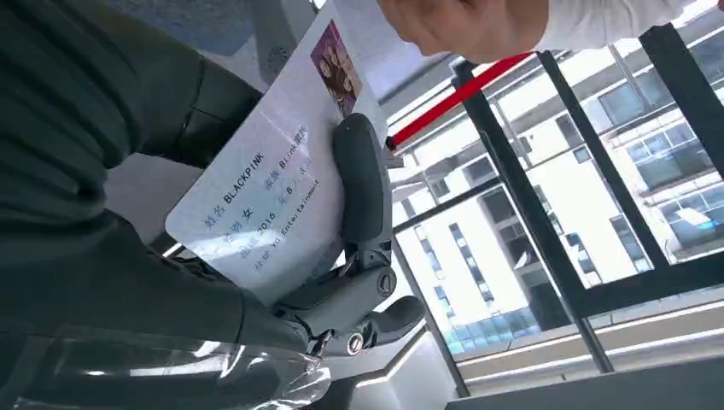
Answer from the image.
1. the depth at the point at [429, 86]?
3.28 m.
